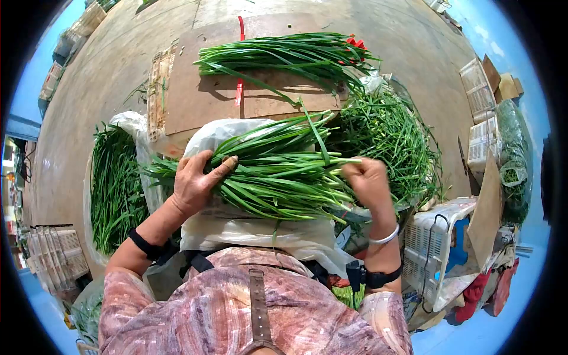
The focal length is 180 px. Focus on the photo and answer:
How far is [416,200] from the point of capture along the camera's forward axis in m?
0.54

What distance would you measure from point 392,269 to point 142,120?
78.9 cm

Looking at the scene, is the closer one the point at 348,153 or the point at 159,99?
the point at 159,99

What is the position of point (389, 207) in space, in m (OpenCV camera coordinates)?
(0.189, 0.047, 0.265)

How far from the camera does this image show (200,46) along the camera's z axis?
1.344 ft

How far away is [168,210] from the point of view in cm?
28.8

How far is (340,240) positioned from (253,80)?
74.0 cm

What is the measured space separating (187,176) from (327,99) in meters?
0.36

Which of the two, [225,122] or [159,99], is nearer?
[225,122]

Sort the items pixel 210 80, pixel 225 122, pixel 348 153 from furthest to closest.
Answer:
pixel 348 153, pixel 210 80, pixel 225 122

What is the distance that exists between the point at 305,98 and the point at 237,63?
0.19m

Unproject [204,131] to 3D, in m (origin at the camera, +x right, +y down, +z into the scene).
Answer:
(-0.156, -0.101, 0.346)

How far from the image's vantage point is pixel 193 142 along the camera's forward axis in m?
0.34

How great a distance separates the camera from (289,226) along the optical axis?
1.126 feet

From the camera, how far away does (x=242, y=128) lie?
1.177 ft

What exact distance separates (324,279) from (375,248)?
0.17 meters

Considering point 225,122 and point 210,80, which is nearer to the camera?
point 225,122

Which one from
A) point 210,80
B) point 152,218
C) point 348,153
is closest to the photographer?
point 152,218

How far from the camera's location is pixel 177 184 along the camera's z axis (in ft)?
0.98

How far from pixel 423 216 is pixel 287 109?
803 mm

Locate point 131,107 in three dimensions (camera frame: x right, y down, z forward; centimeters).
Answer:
(-94.2, -46.3, 80.0)

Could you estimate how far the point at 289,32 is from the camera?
416mm

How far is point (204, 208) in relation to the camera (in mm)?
350
